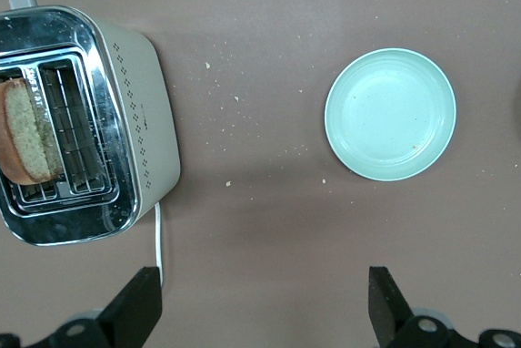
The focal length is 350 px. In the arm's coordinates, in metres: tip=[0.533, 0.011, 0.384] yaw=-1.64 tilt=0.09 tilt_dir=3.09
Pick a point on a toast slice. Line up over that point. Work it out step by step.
Toast slice: at (27, 155)
Going straight down, the gripper lands at: (281, 136)
Offset right in the picture ≈ -0.239 m
Offset up in the picture ≈ 0.023 m, ignoring height (the point only appears below the landing spot because of the viewpoint)
Picture right, in the arm's axes = (cos(yaw), sin(yaw)) = (cos(-1.64), sin(-1.64)) = (-0.069, -0.998)
Picture up, in the arm's axes = (-sin(yaw), cos(yaw)) = (0.998, -0.069)
Move = offset right * picture right + offset up * picture up = -0.239 * (-0.069, -0.998) + 0.023 * (0.998, -0.069) = (0.039, 0.237) m
New position = tip + move = (0.533, 0.011) + (0.039, 0.237) = (0.572, 0.248) m
Distance to move = sqrt(0.039^2 + 0.237^2) = 0.240 m
Lined up before the move (within 0.02 m)? 0.240 >= 0.02, so no
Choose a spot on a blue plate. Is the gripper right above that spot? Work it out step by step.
Blue plate: at (389, 117)
Going straight down, the gripper lands at: (281, 136)
Offset right in the picture ≈ 0.168 m
Offset up in the picture ≈ 0.025 m
Picture right, in the arm's axes = (cos(yaw), sin(yaw)) = (cos(-1.64), sin(-1.64)) = (-0.069, -0.998)
Picture up, in the arm's axes = (-sin(yaw), cos(yaw)) = (0.998, -0.069)
Move = offset right * picture right + offset up * picture up = 0.168 * (-0.069, -0.998) + 0.025 * (0.998, -0.069) = (0.013, -0.169) m
New position = tip + move = (0.533, 0.011) + (0.013, -0.169) = (0.546, -0.158) m
Distance to move = sqrt(0.013^2 + (-0.169)^2) = 0.169 m
Lined up (within 0.02 m)? 0.169 >= 0.02, so no
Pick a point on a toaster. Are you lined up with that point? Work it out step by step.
Toaster: at (90, 72)
Going straight down, the gripper lands at: (281, 136)
Offset right in the picture ≈ -0.187 m
Offset up in the picture ≈ 0.099 m
Picture right, in the arm's axes = (cos(yaw), sin(yaw)) = (cos(-1.64), sin(-1.64)) = (-0.069, -0.998)
Picture up, in the arm's axes = (-sin(yaw), cos(yaw)) = (0.998, -0.069)
Move = offset right * picture right + offset up * picture up = -0.187 * (-0.069, -0.998) + 0.099 * (0.998, -0.069) = (0.112, 0.180) m
New position = tip + move = (0.533, 0.011) + (0.112, 0.180) = (0.645, 0.191) m
Distance to move = sqrt(0.112^2 + 0.180^2) = 0.212 m
Lined up (within 0.02 m)? 0.212 >= 0.02, so no
